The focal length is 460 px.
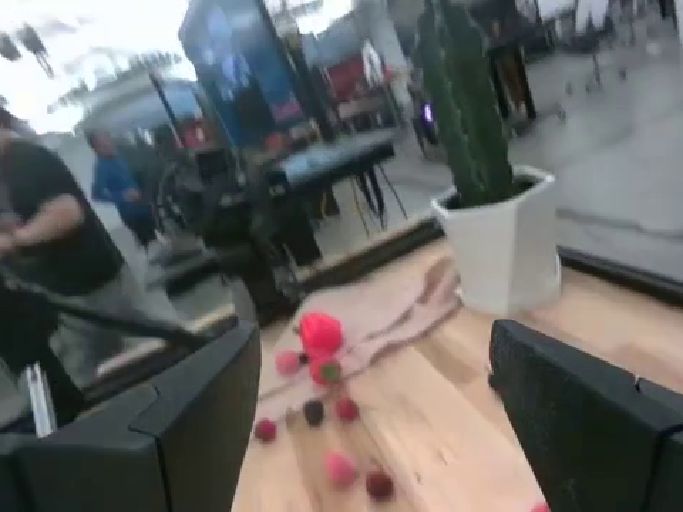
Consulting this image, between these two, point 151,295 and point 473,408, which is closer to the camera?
point 473,408

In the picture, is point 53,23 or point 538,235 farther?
point 53,23

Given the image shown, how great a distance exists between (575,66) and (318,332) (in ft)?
18.916

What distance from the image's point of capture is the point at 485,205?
0.539 m

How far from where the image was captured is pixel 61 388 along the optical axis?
72.3 cm

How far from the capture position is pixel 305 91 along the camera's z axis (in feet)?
3.566

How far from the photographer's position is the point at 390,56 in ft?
14.937

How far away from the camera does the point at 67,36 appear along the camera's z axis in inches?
141.33

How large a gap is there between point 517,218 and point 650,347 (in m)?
0.174

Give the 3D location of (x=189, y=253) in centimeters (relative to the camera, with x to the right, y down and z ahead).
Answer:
(-39.7, -0.5, 119.7)

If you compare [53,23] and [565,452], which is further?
[53,23]

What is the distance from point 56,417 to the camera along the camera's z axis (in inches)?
27.20

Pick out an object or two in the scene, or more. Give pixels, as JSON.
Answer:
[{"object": "person", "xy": [33, 199]}]

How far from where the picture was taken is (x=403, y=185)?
4.879m

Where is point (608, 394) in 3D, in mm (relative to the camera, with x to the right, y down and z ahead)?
(40, 21, 69)

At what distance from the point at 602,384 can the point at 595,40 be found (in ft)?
19.946

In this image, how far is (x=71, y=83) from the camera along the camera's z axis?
3.704m

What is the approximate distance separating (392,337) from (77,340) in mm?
554
